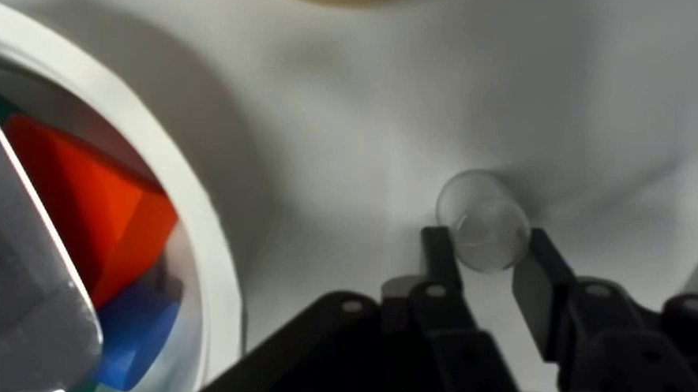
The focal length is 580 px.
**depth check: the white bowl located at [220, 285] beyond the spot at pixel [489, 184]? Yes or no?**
no

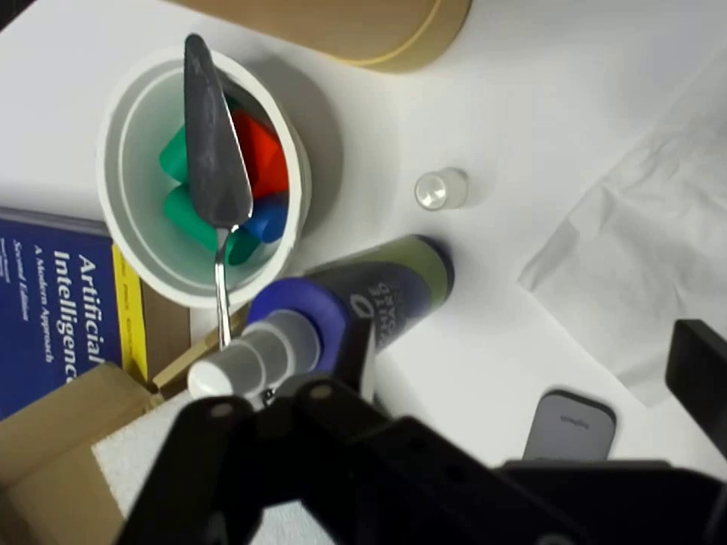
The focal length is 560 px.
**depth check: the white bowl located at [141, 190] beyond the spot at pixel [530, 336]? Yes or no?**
yes

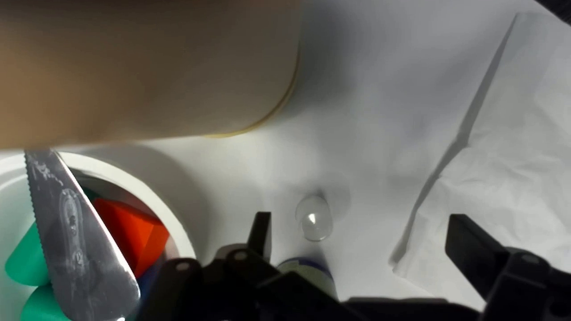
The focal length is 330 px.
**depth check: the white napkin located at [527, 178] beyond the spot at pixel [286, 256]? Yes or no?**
yes

